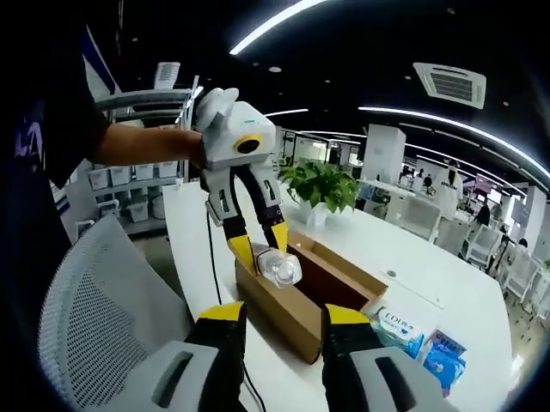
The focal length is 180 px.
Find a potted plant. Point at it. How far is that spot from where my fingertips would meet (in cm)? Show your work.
Where the fingertips would meet: pixel (298, 295), depth ≈ 12.8 cm
Potted plant: pixel (323, 188), depth ≈ 76.1 cm
Forward = object depth - fingertip depth = 76.1 - 12.8 = 63.3 cm
Right of the fingertips ≈ 16.0 cm
Down from the fingertips ≈ -19.6 cm
Straight-line distance = √(forward² + right² + down²) = √(63.3² + 16.0² + (-19.6)²) = 68.2 cm
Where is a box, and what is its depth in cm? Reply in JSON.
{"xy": [331, 279], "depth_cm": 39.2}
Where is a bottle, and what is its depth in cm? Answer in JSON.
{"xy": [278, 266], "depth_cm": 15.7}
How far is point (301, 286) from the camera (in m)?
0.462
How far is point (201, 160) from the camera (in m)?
0.186
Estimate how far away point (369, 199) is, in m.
4.102
